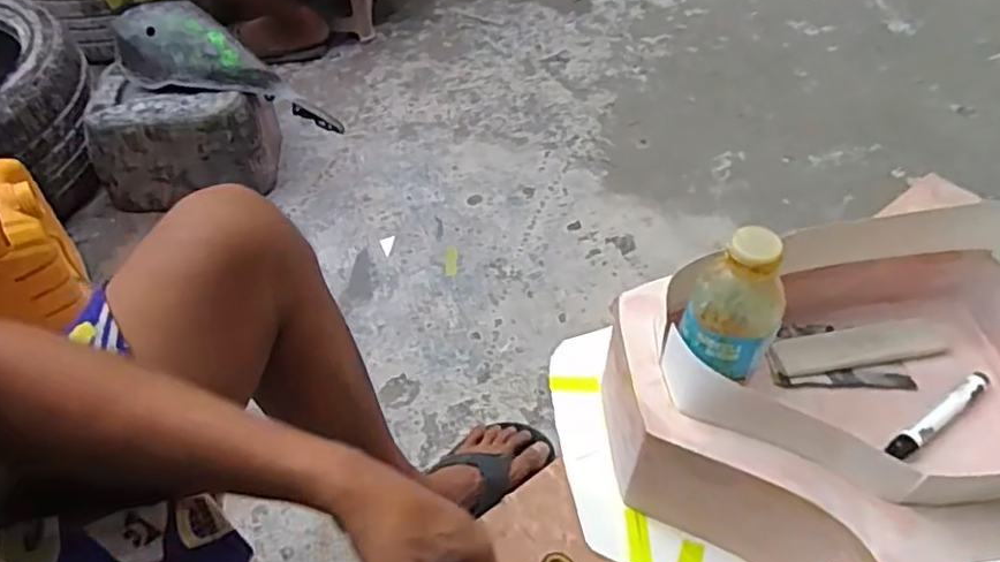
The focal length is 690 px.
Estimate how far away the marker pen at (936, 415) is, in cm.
58.1
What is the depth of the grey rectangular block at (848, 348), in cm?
63.0
